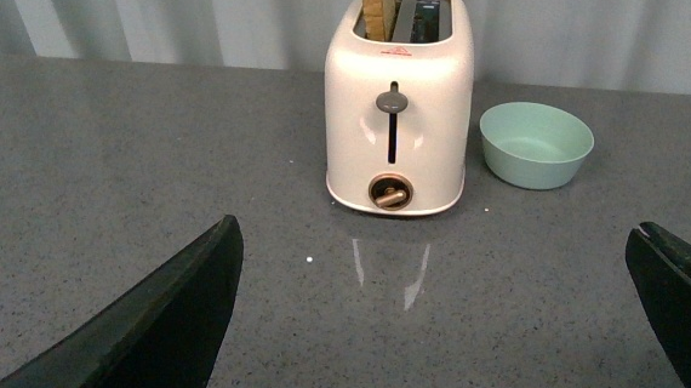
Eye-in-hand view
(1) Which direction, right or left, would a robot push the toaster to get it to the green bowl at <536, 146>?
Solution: right
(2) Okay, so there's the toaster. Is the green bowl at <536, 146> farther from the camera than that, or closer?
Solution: farther
